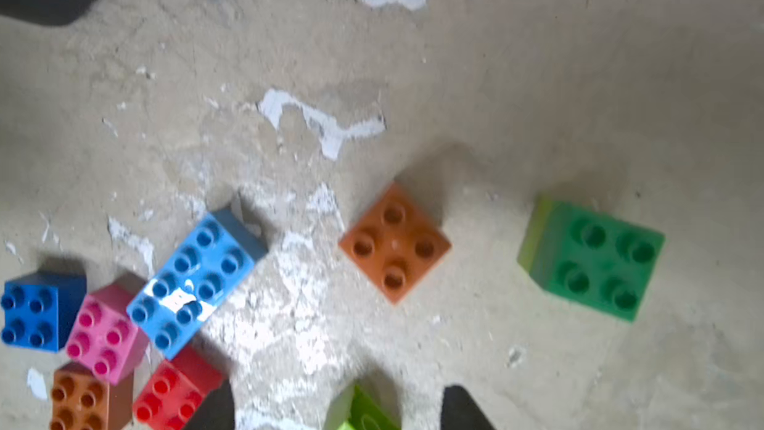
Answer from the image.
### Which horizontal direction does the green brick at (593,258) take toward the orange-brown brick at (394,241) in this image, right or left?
left

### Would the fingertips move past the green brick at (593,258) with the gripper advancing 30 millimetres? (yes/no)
no

